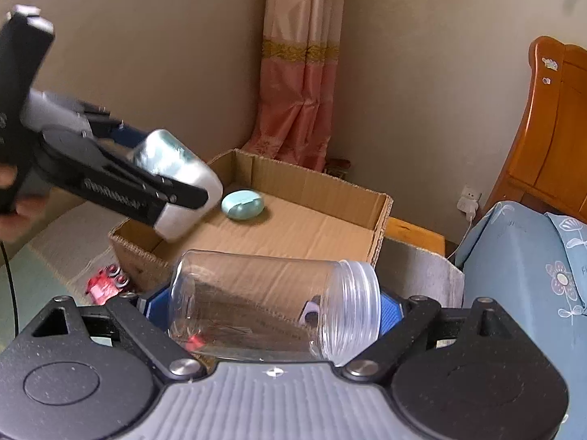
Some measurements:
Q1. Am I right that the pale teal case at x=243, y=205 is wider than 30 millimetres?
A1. yes

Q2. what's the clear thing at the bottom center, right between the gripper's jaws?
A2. It's a clear, empty-looking plastic jar lying on its side.

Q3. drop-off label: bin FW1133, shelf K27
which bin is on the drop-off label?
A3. The bin is FW1133.

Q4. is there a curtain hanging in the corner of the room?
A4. Yes, a pink curtain hangs in the corner.

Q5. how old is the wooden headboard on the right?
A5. Can't tell from the photo.

